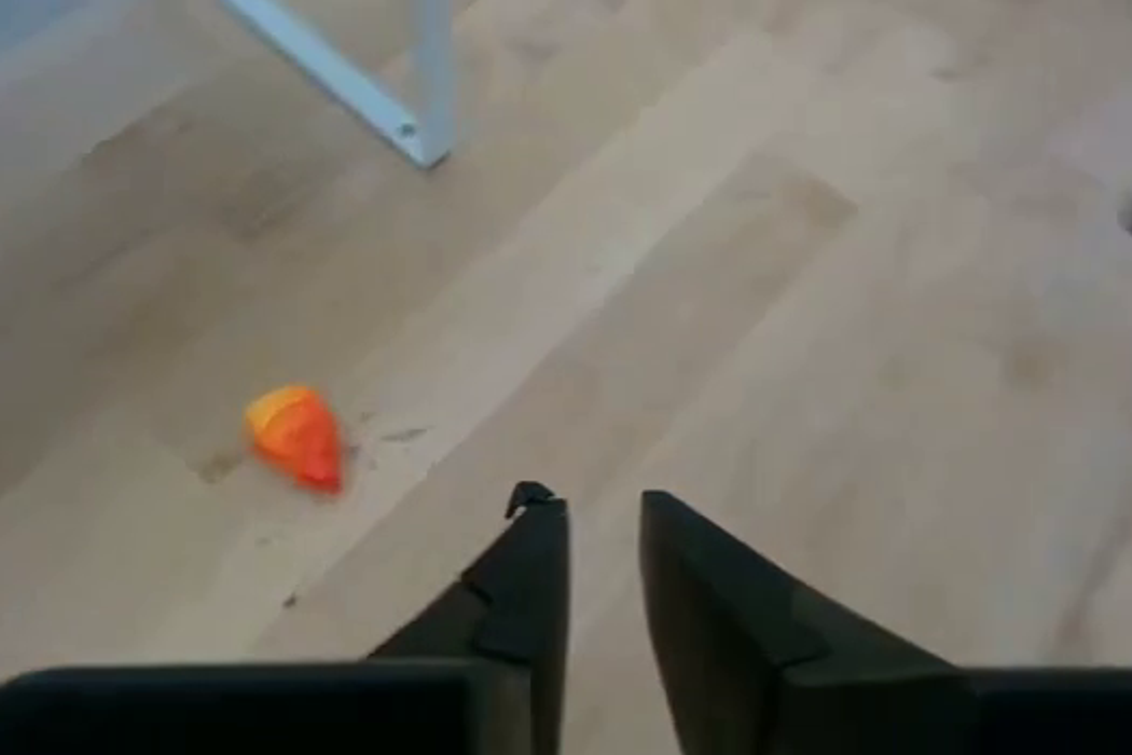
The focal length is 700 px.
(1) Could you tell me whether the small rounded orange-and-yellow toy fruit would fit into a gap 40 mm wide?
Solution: yes
